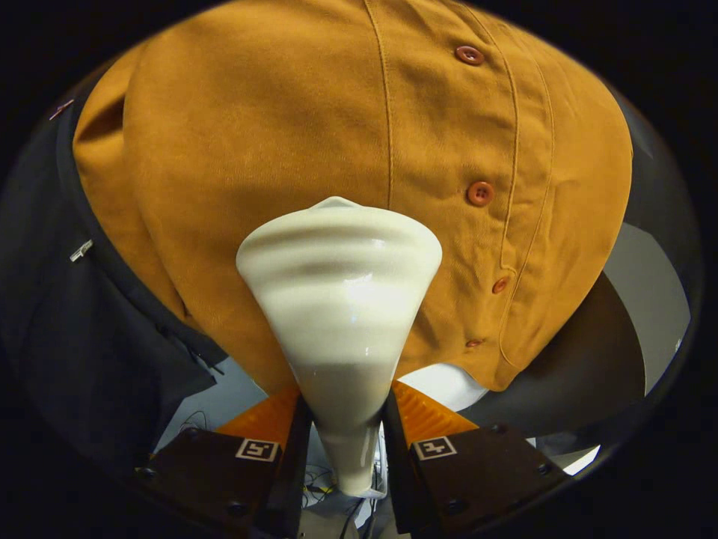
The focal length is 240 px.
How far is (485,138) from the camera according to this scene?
101 mm

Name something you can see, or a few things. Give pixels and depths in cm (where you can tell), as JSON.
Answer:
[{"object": "dark garment", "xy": [88, 329]}, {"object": "mustard-orange button-front shirt", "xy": [283, 141], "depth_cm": 9.5}]

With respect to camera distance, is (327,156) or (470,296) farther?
(470,296)

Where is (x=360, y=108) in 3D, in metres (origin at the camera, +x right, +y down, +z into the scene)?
(0.002, -0.085, 0.089)

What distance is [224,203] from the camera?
10.5cm

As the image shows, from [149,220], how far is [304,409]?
0.489 ft

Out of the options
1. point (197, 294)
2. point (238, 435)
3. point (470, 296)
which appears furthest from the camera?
point (470, 296)

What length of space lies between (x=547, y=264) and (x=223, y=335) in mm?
251

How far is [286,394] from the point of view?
0.117 meters

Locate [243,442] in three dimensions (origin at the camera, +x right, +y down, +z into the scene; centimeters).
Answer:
(-4.0, 6.9, 5.7)

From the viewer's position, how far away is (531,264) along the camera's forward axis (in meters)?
0.155

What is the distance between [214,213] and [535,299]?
0.820ft

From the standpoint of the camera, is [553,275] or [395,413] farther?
[553,275]

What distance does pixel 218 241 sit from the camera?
11.4cm

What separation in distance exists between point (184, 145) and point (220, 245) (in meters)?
0.070

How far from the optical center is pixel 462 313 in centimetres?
15.9

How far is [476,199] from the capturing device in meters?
0.119

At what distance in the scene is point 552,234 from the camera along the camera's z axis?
0.144 m
